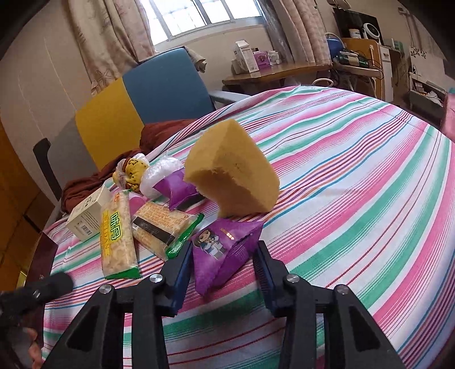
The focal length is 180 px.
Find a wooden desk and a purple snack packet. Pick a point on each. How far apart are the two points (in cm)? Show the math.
Wooden desk: at (273, 71), depth ≈ 67.7 cm
Purple snack packet: at (225, 253), depth ≈ 10.1 cm
Difference across the image ≈ 71.0 cm
Depth difference = 67.7 − 10.1 = 57.6 cm
Distance = √(difference across the image² + depth difference²) = √(71.0² + 57.6²) = 91.4 cm
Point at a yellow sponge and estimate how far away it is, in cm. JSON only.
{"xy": [233, 182], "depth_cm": 11.9}
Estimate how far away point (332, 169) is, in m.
0.159
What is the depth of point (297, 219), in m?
0.135
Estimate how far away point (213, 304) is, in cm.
10.8
